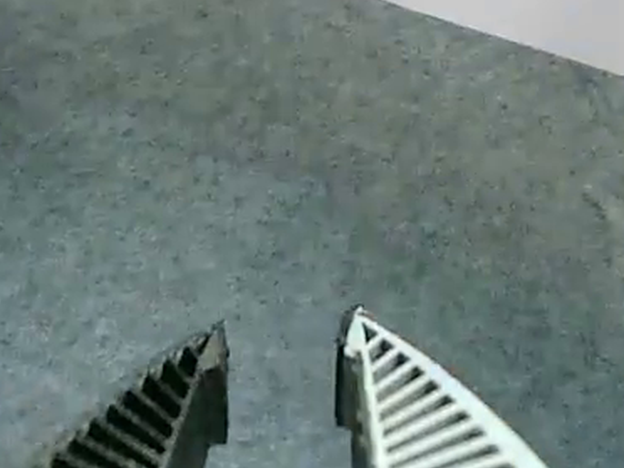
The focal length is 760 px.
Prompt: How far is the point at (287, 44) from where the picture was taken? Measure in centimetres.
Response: approximately 38.2 centimeters

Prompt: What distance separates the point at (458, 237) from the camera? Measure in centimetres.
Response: approximately 34.5 centimeters

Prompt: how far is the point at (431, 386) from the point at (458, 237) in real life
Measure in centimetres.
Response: approximately 24.1 centimeters

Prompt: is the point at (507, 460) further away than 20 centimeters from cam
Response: no

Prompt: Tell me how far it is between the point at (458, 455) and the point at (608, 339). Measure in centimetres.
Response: approximately 26.0 centimeters

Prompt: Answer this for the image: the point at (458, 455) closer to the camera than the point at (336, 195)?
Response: yes

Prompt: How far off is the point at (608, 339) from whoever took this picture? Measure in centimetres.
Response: approximately 33.2 centimeters

